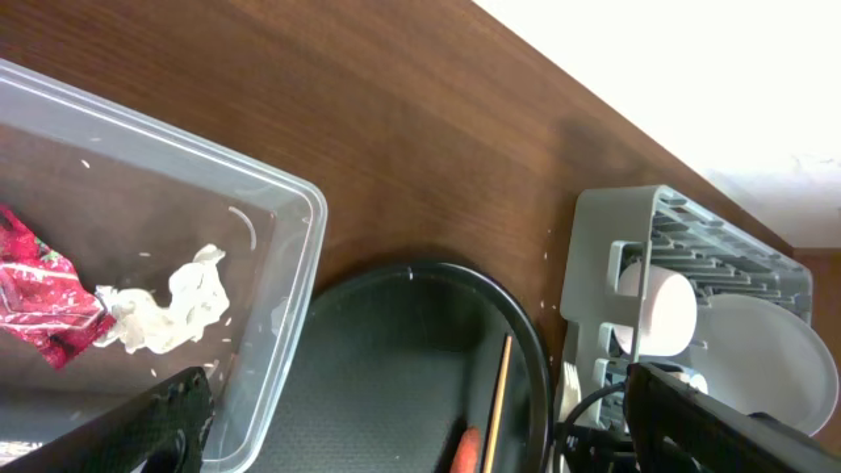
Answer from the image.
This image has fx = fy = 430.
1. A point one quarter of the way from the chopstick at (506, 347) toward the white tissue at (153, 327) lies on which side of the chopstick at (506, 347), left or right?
left
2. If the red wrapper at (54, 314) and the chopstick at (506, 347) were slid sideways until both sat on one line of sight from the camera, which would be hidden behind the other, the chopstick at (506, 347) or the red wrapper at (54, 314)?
the chopstick
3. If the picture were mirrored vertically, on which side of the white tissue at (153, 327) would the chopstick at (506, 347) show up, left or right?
right
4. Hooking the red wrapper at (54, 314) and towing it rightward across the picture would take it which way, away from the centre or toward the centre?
toward the centre
